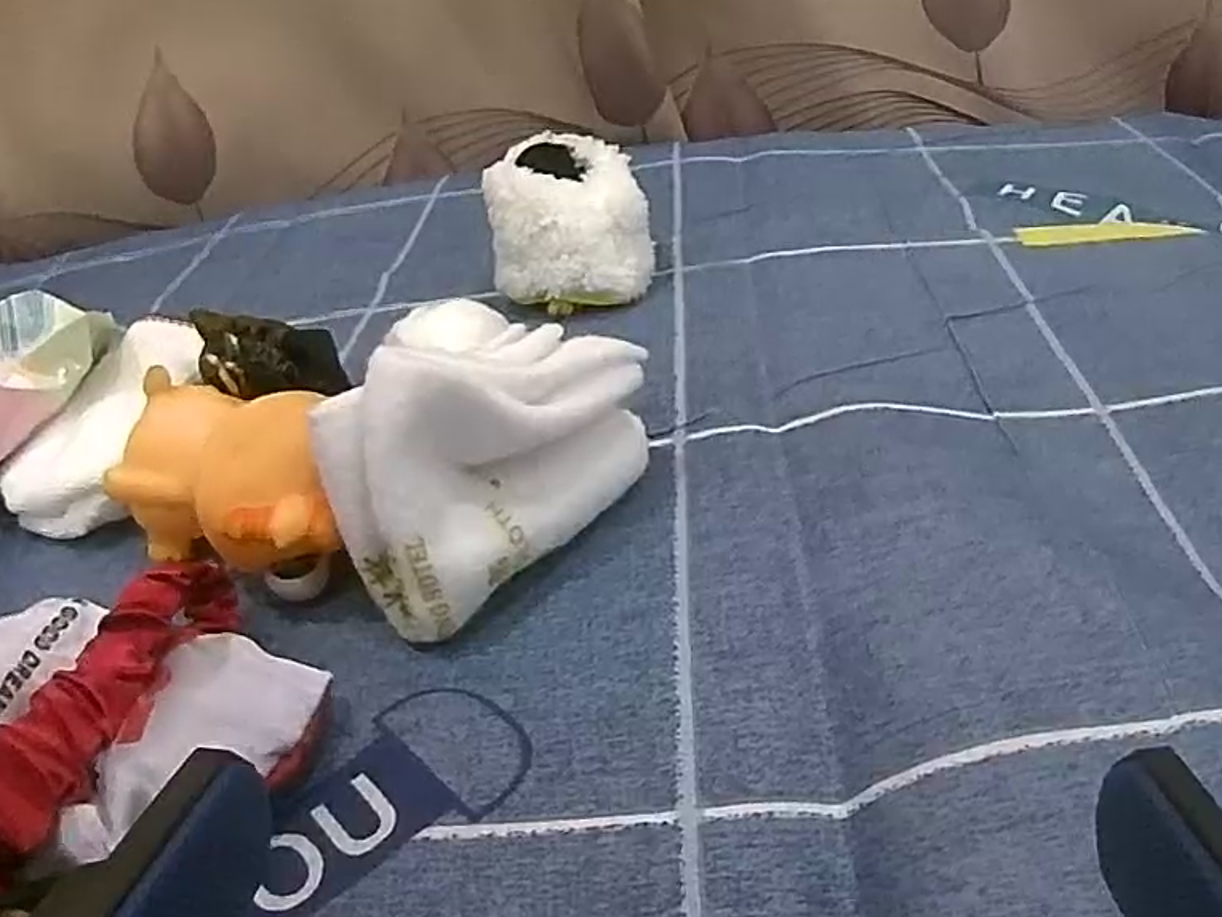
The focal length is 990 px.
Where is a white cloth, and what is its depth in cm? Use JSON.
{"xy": [480, 442], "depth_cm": 20.8}
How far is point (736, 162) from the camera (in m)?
0.470
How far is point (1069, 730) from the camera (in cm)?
17.2
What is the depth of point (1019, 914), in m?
0.141
